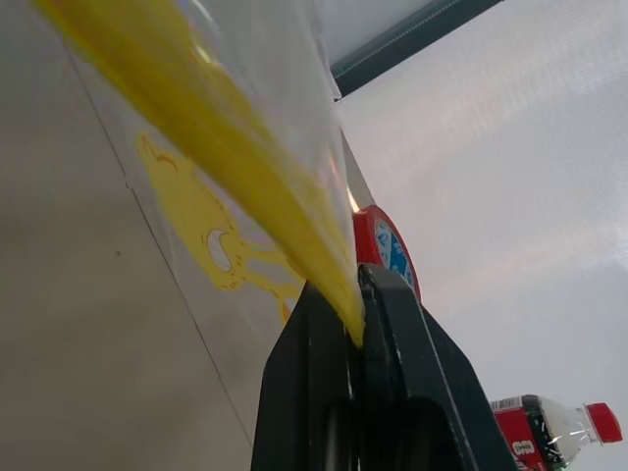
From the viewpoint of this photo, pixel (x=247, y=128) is 2.6 inches away.
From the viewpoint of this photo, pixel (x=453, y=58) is 27.8 inches away.
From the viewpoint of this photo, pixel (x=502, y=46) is 26.3 inches away.
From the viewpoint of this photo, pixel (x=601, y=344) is 25.5 inches away.
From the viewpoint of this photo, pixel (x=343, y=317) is 2.7 inches away.
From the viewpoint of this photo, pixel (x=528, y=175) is 26.4 inches away.
